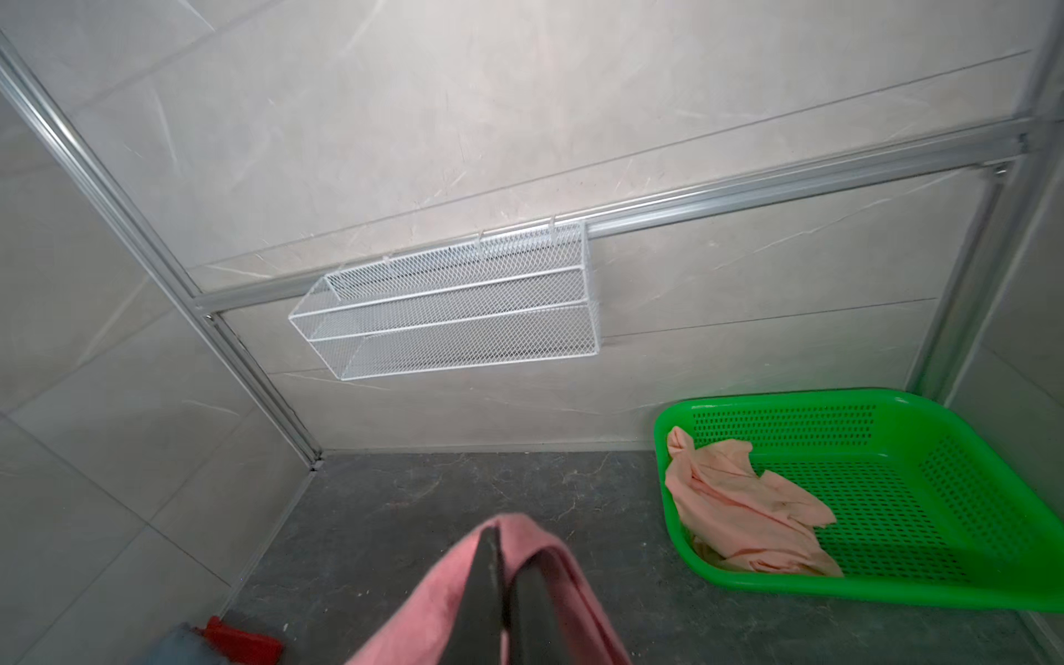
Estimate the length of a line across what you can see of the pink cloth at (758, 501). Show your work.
Physical span: about 21.3 cm
Opposite edges: (672, 496), (827, 506)
Span in the image = sqrt((827 - 672)^2 + (506 - 496)^2) = 155 px
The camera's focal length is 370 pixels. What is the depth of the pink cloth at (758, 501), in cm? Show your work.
Depth = focal length * physical span / span in the image = 370 * 21.3 / 155 = 50.8 cm
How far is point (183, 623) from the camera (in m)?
0.610
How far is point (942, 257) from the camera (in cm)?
44.8
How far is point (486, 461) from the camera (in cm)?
75.8
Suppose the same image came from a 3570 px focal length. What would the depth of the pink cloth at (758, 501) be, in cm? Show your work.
Depth = focal length * physical span / span in the image = 3570 * 21.3 / 155 = 490.6 cm
